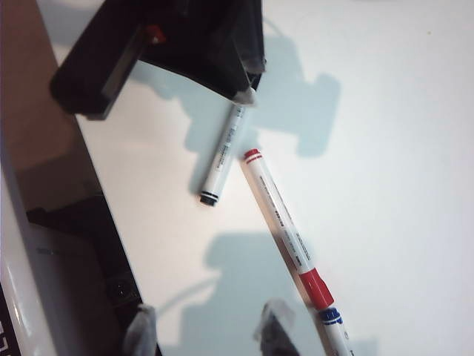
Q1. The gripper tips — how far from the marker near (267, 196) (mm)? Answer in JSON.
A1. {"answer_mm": 196}

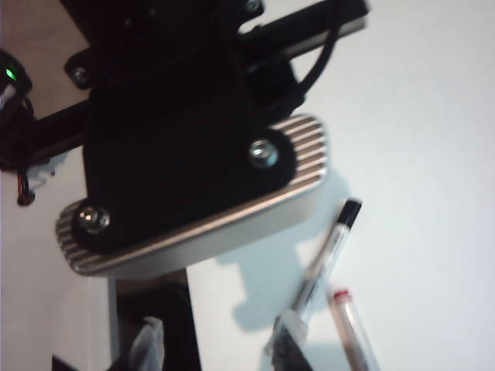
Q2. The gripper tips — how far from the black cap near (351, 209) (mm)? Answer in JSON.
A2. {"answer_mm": 263}

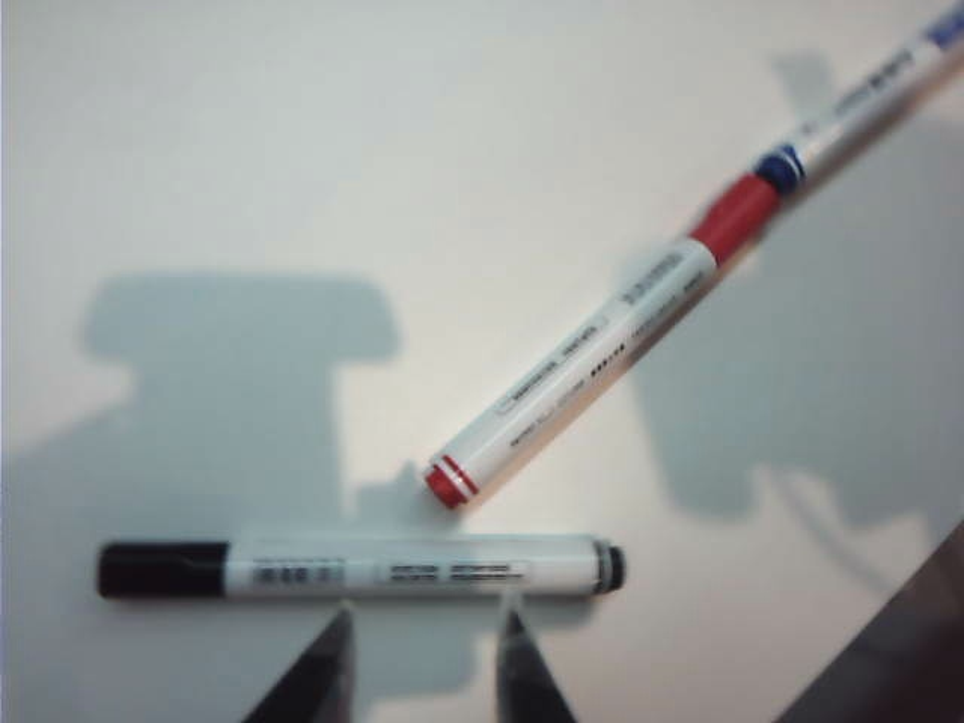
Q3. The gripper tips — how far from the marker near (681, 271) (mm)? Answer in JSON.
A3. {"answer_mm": 154}

